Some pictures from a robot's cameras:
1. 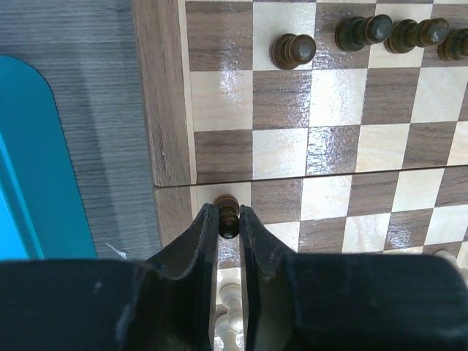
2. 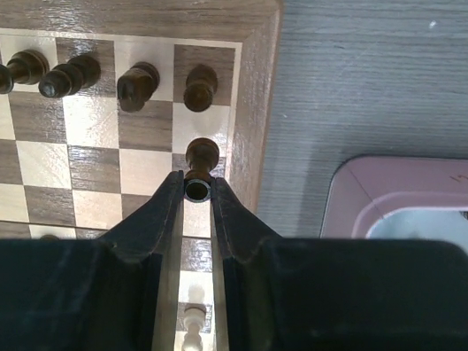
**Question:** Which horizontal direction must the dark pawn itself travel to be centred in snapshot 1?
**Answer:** left

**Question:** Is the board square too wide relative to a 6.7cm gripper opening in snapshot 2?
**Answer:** no

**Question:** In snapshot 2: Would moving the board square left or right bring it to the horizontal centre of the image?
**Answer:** right

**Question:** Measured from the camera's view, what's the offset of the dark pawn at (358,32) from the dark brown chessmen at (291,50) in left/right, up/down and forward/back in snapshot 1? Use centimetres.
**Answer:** 3.2cm to the right, 1.2cm up, 0.9cm forward

